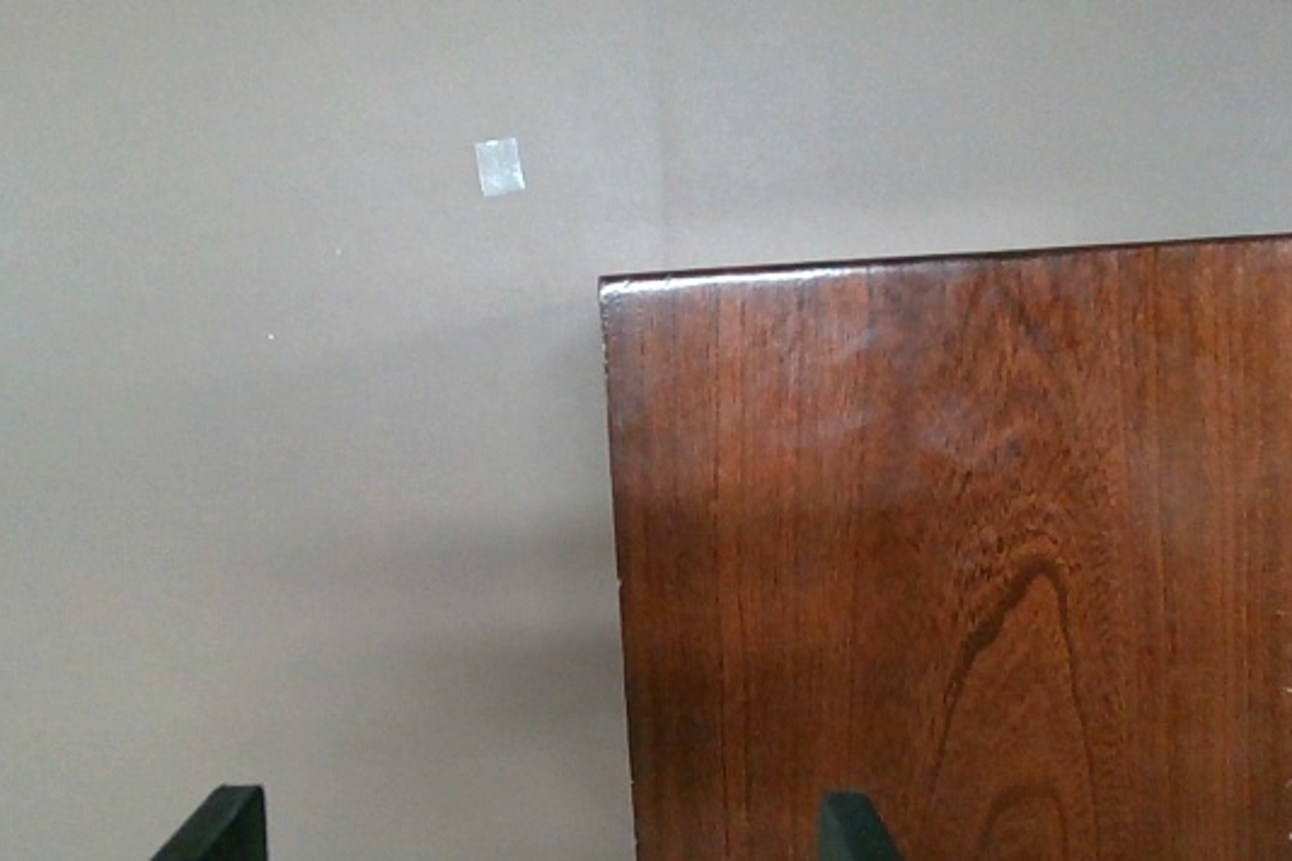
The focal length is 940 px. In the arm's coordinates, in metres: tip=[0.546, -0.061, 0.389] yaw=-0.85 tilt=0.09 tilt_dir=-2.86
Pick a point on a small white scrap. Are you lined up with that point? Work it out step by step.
Small white scrap: at (502, 175)
Where the gripper would land: (610, 452)
Error right in the image ≈ -0.059 m
Error up in the image ≈ 0.160 m
Image right, in the arm's axes = (cos(yaw), sin(yaw)) = (cos(-0.85), sin(-0.85)) = (0.660, -0.751)
Image up, in the arm's axes = (-sin(yaw), cos(yaw)) = (0.751, 0.660)
Move = error right × image right + error up × image up = -0.059 × (0.660, -0.751) + 0.160 × (0.751, 0.660) = (0.081, 0.150) m
New position = tip + move = (0.546, -0.061) + (0.081, 0.150) = (0.627, 0.089) m
Distance to move = √(0.081² + 0.150²) = 0.170 m
Lined up (within 0.02 m)? 0.170 ≥ 0.02, so no
